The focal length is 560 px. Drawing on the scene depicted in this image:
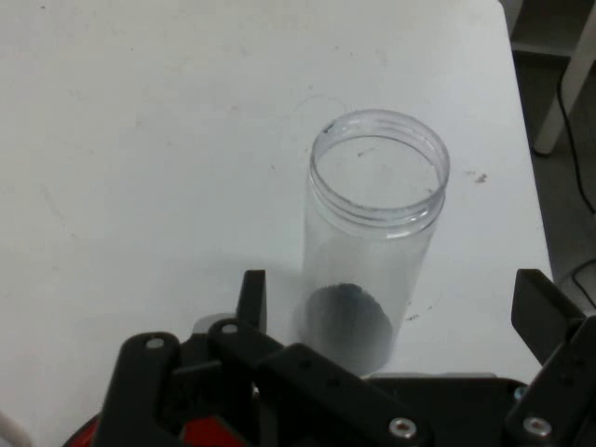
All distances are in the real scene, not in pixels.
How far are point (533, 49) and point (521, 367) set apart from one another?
2.929ft

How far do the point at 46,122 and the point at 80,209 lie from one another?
0.362 feet

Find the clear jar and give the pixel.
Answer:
(373, 242)

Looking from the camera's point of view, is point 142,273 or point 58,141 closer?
point 142,273

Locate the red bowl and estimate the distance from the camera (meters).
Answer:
(83, 434), 0.290 meters

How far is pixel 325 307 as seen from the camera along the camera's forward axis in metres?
0.302

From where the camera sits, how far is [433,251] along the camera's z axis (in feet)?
1.401

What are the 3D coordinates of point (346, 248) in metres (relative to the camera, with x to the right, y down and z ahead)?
(0.021, 0.011, 0.250)

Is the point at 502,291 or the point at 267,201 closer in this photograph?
the point at 502,291

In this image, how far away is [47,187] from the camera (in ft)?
1.516

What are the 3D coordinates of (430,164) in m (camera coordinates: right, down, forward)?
(0.059, -0.027, 0.255)

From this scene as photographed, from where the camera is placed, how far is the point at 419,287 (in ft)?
1.343

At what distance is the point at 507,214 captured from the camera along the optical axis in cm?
44.9

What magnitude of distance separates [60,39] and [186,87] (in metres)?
0.152

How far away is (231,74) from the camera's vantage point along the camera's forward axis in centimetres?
54.8

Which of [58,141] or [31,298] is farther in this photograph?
[58,141]

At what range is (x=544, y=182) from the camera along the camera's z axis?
1169 millimetres

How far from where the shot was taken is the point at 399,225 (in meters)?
0.235

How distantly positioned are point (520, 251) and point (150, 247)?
279 mm
